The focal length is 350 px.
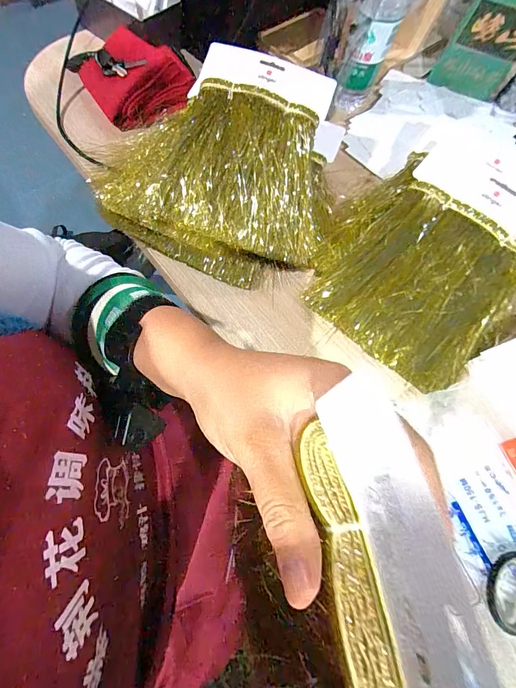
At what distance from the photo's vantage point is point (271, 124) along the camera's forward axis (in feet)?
1.270

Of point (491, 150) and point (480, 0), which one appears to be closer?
point (491, 150)

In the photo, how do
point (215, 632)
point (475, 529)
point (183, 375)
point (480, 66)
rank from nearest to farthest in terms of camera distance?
point (183, 375) < point (475, 529) < point (215, 632) < point (480, 66)

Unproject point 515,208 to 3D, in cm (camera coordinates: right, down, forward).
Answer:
(26.8, -15.2, 41.8)

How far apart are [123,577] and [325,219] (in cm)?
40.3

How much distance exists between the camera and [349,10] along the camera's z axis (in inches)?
16.58

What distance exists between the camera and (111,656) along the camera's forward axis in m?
0.238

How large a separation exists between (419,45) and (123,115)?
537 millimetres

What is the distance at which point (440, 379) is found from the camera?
402 millimetres

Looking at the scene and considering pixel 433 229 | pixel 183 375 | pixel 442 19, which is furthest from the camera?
pixel 442 19

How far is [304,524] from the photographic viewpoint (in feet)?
0.518

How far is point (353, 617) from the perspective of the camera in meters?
0.150

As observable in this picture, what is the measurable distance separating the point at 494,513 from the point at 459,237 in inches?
10.06

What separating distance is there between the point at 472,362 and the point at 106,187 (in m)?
0.464

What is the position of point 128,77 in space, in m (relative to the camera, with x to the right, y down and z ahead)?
(-0.196, -0.403, 0.457)

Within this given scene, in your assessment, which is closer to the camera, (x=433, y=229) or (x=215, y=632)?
(x=433, y=229)

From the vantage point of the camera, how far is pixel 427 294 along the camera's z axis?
1.320 ft

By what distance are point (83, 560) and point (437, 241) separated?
41.7 cm

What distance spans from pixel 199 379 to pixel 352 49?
0.498 meters

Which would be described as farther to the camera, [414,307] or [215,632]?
[215,632]

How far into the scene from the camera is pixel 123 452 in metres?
0.275

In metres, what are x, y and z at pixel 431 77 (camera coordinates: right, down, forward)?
(0.279, -0.447, 0.590)

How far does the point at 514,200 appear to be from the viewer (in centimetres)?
41.8
